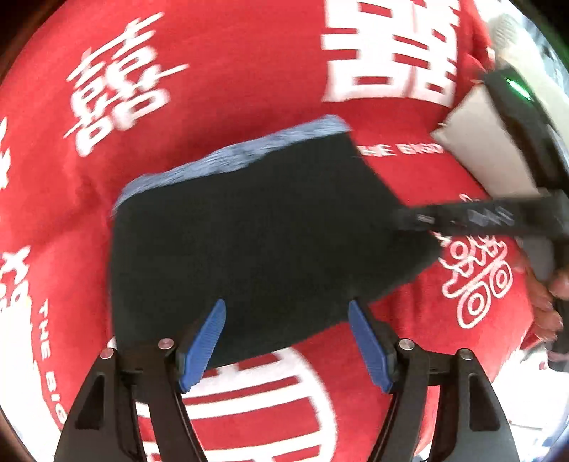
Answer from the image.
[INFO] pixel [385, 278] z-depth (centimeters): 15.4
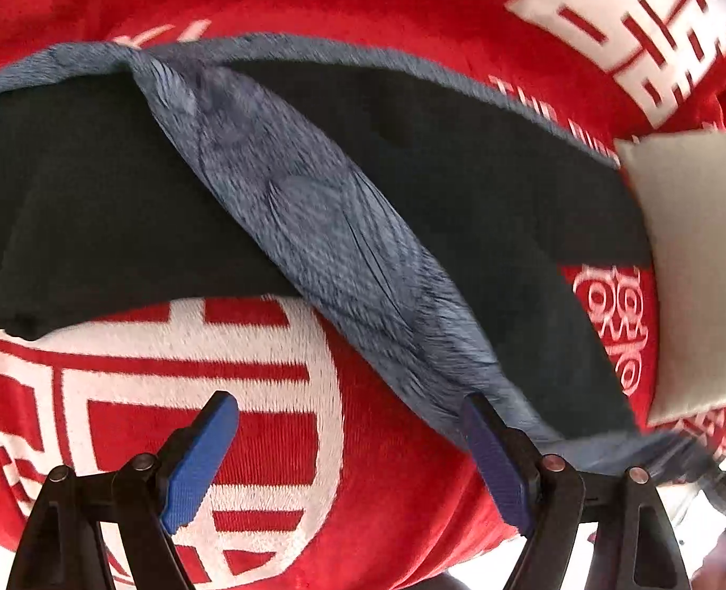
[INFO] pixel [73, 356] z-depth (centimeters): 11.2
